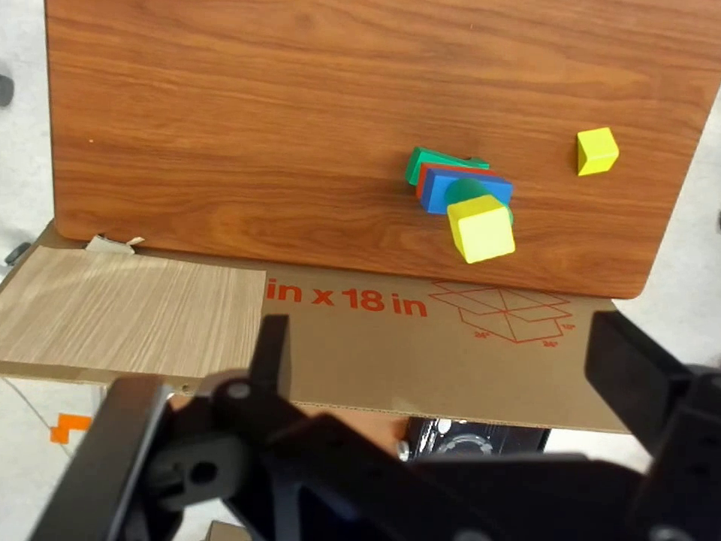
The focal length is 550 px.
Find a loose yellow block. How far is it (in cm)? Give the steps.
Position in the image: (596, 153)
Edge pixels: (593, 129), (600, 173)
Span in the image = √((600 − 593)² + (173 − 129)²) = 45 px
True span ≈ 4.2 cm
Distance = focal length × true span ÷ span in the image = 550 × 4.2 ÷ 45 = 51.3 cm
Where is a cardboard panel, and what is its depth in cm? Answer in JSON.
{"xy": [410, 368], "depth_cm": 48.0}
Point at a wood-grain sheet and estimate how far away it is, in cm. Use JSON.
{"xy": [147, 312], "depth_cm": 48.1}
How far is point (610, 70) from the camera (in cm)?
49.6
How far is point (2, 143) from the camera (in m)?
1.21
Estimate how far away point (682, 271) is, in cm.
142.4
